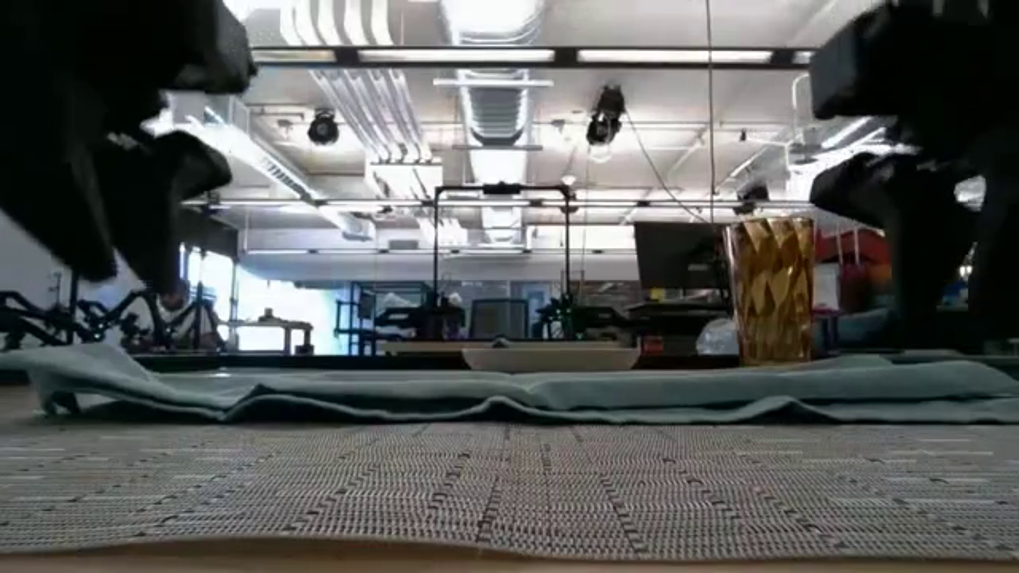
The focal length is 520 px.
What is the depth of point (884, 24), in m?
0.212
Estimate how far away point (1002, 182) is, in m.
0.209
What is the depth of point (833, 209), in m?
0.328
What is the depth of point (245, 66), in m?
0.269
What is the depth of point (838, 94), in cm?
23.9
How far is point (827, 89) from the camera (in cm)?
24.7
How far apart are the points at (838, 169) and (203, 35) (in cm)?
34.0
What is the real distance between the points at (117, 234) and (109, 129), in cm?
5.5
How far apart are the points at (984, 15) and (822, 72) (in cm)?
5.9
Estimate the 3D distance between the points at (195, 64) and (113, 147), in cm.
6.3
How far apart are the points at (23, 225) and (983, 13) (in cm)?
38.9
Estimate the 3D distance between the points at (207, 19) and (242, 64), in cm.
3.2
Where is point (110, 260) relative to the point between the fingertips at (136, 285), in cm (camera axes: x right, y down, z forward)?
0.5, -1.0, -2.2
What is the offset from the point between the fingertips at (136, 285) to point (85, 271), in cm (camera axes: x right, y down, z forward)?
-0.3, -0.6, -2.5
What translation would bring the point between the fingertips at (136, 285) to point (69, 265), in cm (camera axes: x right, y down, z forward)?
-0.8, -0.8, -2.7
